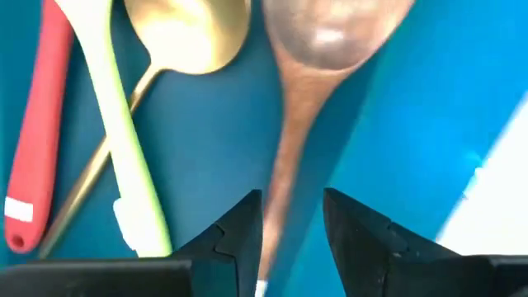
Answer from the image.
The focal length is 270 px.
**Question:** If this photo were rotated 90 degrees counterclockwise, would the wooden spoon at (318,74) be below or above the red utensil at (37,124)?
**Answer:** Above.

**Question:** Of right or left, which half of the picture contains the gold spoon at (177,41)?
**Answer:** Left.

**Question:** If the wooden spoon at (318,74) were pushed straight away from the gold spoon at (177,41), which way would it move from the camera's view, left or right?
**Answer:** Right.

